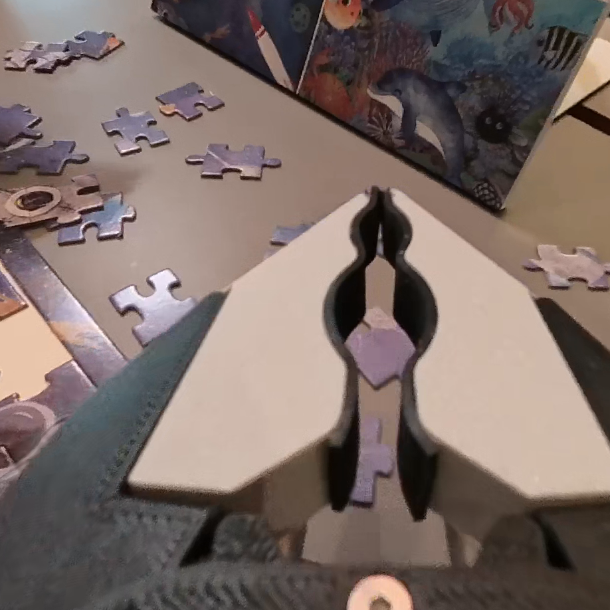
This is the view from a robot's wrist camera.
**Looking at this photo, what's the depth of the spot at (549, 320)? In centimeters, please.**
8.6cm.

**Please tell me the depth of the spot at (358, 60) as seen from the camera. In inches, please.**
11.6in.

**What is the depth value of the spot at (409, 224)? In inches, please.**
4.5in.

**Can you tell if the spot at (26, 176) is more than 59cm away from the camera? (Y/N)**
N.

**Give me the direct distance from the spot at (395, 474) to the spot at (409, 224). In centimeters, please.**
11.3cm.

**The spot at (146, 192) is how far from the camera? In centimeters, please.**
28.2cm.

